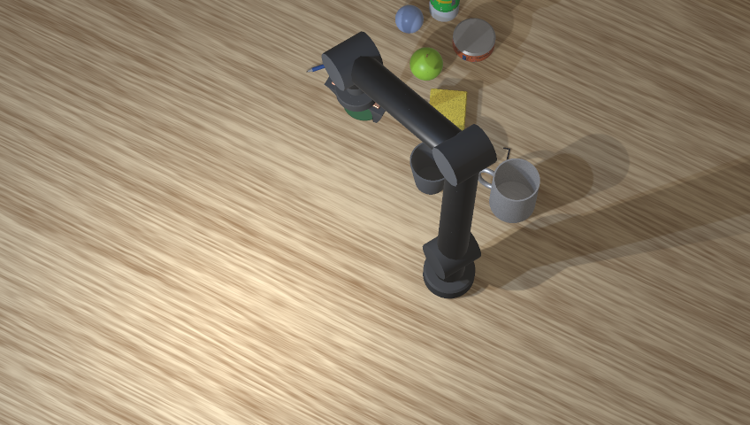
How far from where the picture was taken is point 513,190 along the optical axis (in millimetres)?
4384

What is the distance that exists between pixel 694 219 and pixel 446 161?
78.2 cm

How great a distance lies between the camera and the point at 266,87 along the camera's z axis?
4.466m

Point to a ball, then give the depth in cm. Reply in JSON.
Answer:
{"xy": [409, 19], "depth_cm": 447.2}

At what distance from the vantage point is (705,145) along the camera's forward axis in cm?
443.5

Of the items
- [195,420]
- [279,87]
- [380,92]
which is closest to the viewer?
[380,92]

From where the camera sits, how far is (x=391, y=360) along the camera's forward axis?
424.6cm

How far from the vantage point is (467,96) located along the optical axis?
175.87 inches

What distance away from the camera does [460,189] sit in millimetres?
3876

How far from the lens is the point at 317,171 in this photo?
439.7 cm

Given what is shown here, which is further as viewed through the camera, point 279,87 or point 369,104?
point 279,87

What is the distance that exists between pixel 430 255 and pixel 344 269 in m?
0.206

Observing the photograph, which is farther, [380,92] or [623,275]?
[623,275]

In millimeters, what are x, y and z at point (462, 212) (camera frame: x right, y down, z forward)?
(153, 1, 3967)

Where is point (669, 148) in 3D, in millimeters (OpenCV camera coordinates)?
(576, -126, 4431)

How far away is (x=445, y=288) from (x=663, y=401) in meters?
0.460

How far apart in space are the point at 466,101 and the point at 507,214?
254 mm

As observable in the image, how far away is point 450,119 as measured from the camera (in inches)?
173.62
